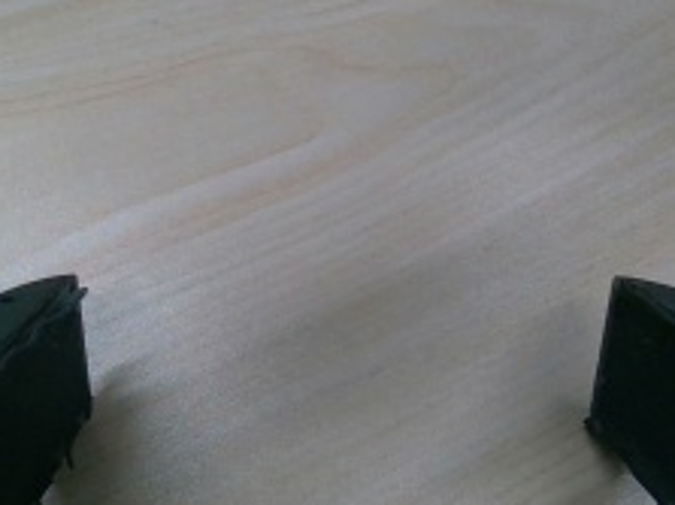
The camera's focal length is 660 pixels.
Q: Does the point at 286,485 fall at a range of less than 200mm from the camera?
[A] Yes
[B] No
A: A
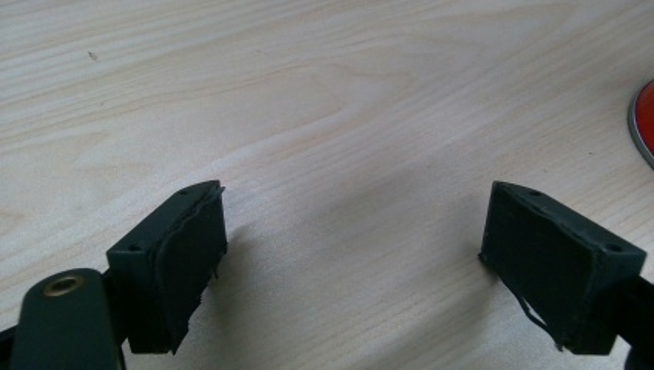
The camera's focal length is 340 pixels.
Q: Does the point at 114,53 fall at a range of less than 200mm from the camera?
[A] No
[B] Yes
A: B
